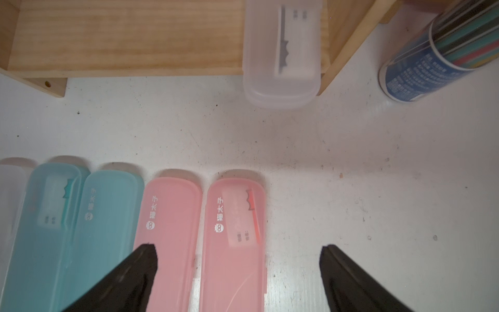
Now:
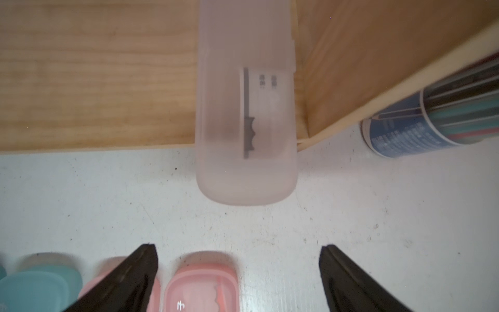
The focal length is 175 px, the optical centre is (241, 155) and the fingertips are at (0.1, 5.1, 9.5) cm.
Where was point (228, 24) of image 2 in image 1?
out of view
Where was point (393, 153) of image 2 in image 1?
[406, 94]
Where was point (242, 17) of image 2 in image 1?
out of view
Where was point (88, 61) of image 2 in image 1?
[163, 8]
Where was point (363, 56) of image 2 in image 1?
out of view
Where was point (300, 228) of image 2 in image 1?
[318, 156]
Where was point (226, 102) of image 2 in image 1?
[267, 30]
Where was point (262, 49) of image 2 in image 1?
out of view
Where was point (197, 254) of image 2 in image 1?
[232, 171]
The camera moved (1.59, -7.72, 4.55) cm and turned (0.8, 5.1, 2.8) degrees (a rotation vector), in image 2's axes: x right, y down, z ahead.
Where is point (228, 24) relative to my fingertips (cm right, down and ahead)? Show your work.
In image 1: out of view, so can't triangulate
Depth by eye ≈ 14.1 cm
Right of the camera ≈ -1.0 cm
Down from the camera ≈ -9.9 cm
From the fingertips = (right, down, depth) - fingertips = (-1.0, -9.9, 14.1) - (0.1, 5.1, 9.5) = (-1.1, -15.0, 4.6) cm
Between the fingers? no
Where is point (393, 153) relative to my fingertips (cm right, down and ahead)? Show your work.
In image 1: (406, 94)
Lens distortion: small, but non-square pixels can throw off triangulation
Depth by eye ≈ 19.7 cm
Right of the camera ≈ 17.3 cm
Down from the camera ≈ -0.2 cm
From the fingertips = (right, down, depth) - fingertips = (17.3, -0.2, 19.7) - (0.1, 5.1, 9.5) = (17.2, -5.3, 10.2) cm
Between the fingers? no
